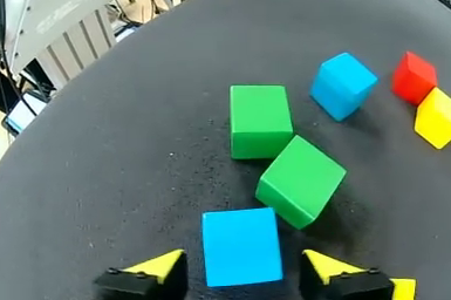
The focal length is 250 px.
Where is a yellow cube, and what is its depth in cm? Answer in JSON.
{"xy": [438, 114], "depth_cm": 14.0}
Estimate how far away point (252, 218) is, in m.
0.10
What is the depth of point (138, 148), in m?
0.14
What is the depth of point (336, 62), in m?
0.14
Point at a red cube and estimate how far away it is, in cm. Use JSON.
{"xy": [415, 76], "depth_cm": 15.6}
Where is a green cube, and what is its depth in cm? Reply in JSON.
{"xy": [298, 184], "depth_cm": 10.6}
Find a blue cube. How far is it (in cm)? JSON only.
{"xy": [240, 238], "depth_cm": 9.3}
